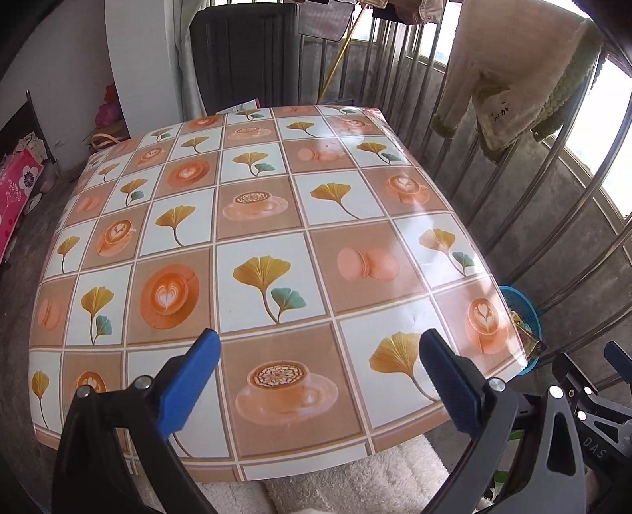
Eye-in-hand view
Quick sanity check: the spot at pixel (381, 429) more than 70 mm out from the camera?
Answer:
yes
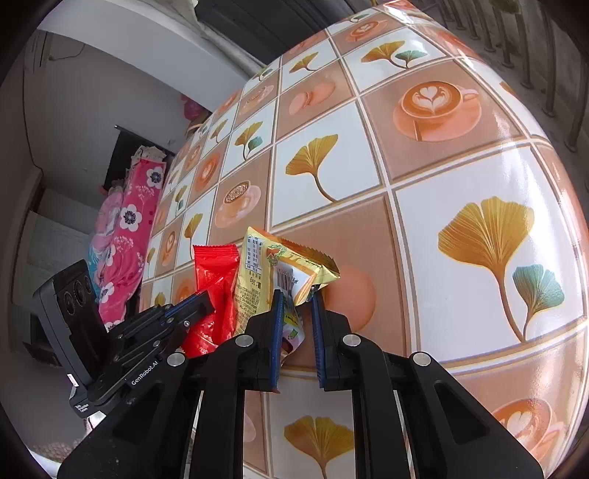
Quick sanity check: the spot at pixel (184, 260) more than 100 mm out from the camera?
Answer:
yes
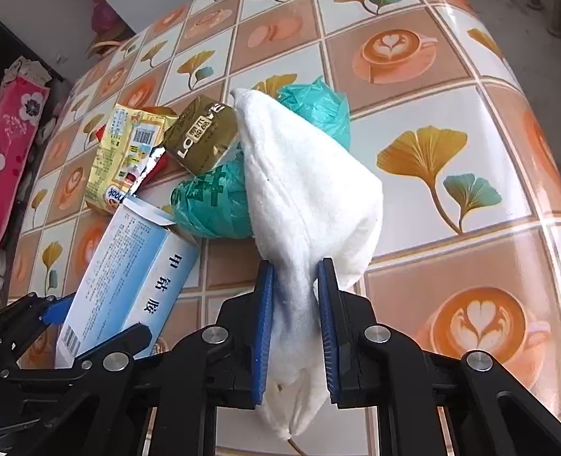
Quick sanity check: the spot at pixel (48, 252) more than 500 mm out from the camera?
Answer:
no
